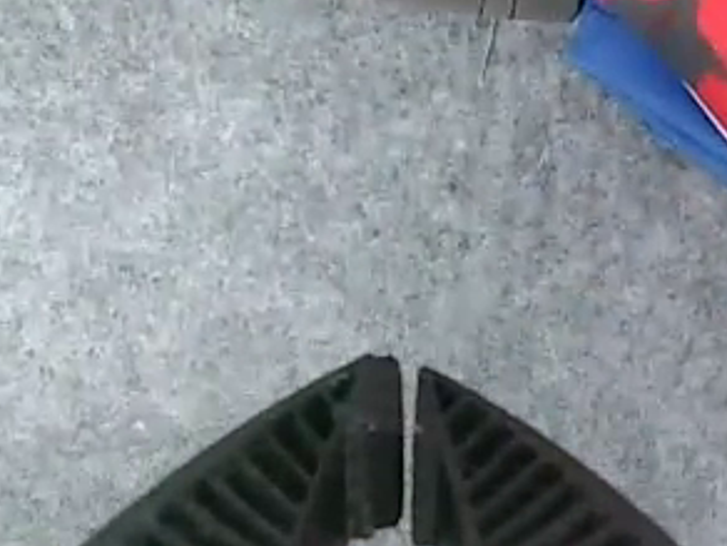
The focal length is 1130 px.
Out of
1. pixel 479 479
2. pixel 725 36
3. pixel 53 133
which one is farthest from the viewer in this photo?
pixel 53 133

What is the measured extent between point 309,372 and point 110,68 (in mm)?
78

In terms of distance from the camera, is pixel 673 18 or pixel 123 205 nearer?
pixel 673 18

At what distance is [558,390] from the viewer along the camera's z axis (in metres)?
0.254

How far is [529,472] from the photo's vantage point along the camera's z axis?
0.114 metres

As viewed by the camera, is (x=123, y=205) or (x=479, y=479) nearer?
(x=479, y=479)

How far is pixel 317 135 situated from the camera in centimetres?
23.8

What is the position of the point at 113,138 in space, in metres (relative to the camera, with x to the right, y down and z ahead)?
(-0.052, -0.028, 0.240)

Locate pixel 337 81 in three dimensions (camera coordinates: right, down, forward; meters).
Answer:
(-0.005, -0.040, 0.234)

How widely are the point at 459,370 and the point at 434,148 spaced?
0.051m

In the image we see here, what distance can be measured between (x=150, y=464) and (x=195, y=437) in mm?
12

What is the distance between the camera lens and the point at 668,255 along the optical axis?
9.58 inches

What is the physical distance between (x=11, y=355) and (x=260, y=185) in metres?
0.068

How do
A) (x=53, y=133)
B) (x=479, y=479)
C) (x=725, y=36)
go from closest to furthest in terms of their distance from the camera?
(x=479, y=479) → (x=725, y=36) → (x=53, y=133)

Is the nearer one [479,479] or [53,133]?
[479,479]

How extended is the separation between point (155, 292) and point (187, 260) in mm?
10

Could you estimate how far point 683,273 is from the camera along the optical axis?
0.245 meters

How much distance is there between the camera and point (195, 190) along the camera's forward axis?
243mm

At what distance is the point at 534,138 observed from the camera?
236 mm

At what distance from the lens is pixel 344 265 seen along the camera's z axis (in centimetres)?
24.7

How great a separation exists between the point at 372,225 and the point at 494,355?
0.040 metres

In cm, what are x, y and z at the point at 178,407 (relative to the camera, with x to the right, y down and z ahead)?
(-4.1, 3.0, 26.0)

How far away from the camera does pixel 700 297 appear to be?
247 millimetres
